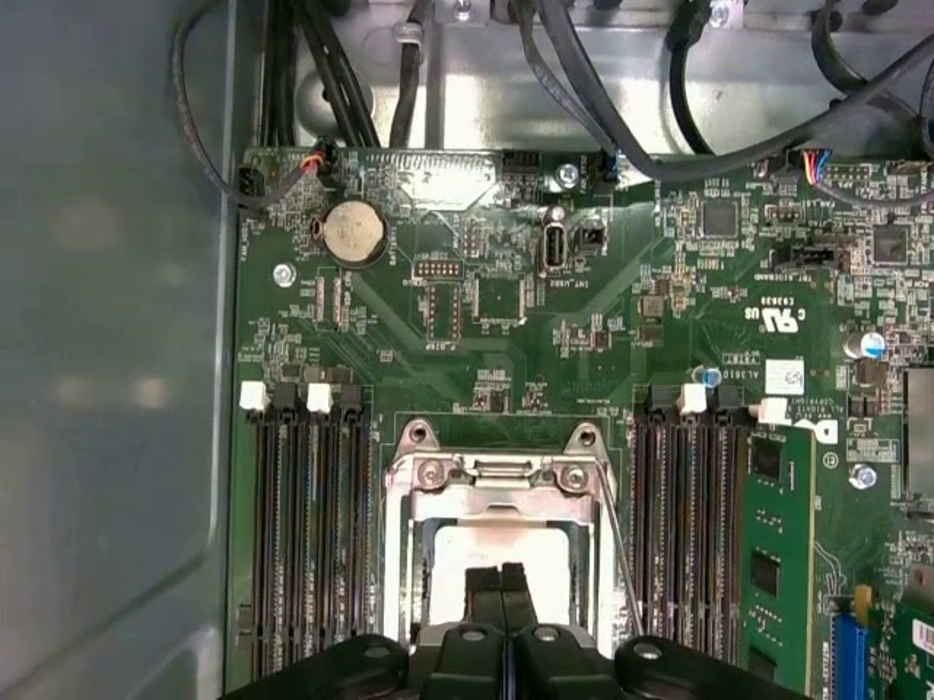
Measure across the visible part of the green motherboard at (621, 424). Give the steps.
Actual span ≈ 22.7 cm
Opposite edges: (233, 417), (924, 430)
Span in the image = √((924 − 233)² + (430 − 417)²) = 691 px
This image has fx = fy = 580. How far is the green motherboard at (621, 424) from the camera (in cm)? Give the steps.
Depth = focal length × actual span / span in the image = 580 × 22.7 / 691 = 19.1 cm
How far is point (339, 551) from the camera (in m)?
0.191
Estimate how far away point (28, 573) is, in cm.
10.7
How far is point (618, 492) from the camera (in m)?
0.191
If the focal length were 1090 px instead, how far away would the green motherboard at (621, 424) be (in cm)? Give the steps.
Depth = focal length × actual span / span in the image = 1090 × 22.7 / 691 = 35.8 cm
